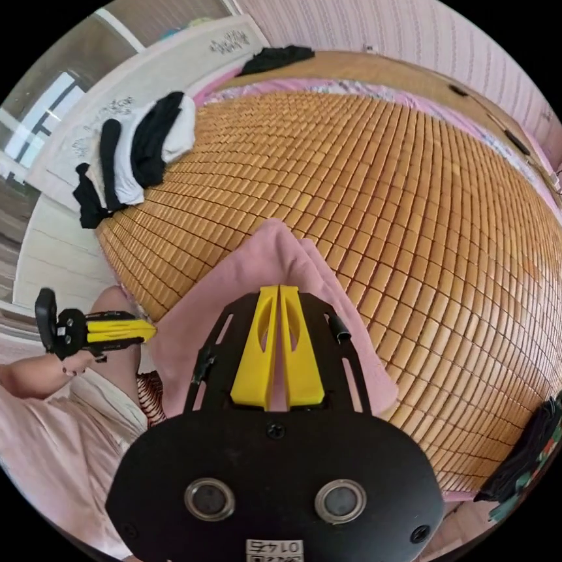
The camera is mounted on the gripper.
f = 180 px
Q1. In three-dimensional space, how far apart are the spot at pixel (406, 395) and the spot at pixel (173, 232)? Give it in cm.
A1. 52.3 centimetres.

Q2. Please report the distance between the lens and the spot at pixel (433, 234). Give it in cm.
A2. 22.8 centimetres.

Q3. Tell me how far into the scene the spot at pixel (386, 185) sits, measured from the camera. Give it in cm.
A3. 27.2 centimetres.

Q4. How far apart are the spot at pixel (376, 321) and the spot at pixel (386, 185) in real space, point to point? Give it in cm.
A4. 23.8 centimetres.

Q5. Camera distance of the spot at pixel (173, 232)? Give it in cm.
A5. 36.7 centimetres.

Q6. Verify: the spot at pixel (213, 164) has smaller depth from the camera than the spot at pixel (376, 321).
A6. No.

